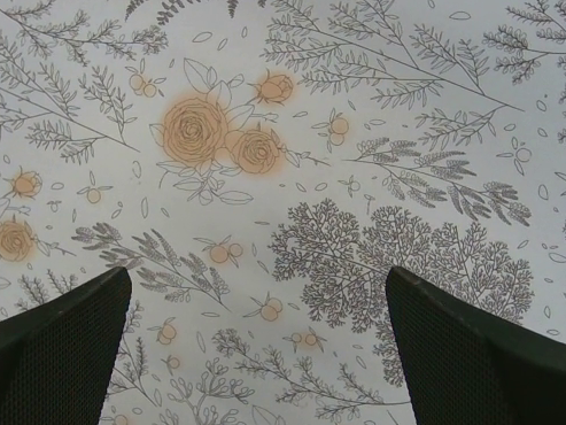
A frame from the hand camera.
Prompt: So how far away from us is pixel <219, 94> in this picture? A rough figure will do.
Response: around 275 mm

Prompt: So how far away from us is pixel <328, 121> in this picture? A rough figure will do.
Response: around 271 mm

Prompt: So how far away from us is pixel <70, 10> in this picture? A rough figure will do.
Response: around 279 mm

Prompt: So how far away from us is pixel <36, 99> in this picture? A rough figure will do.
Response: around 283 mm

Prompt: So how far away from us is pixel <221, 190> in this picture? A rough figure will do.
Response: around 277 mm

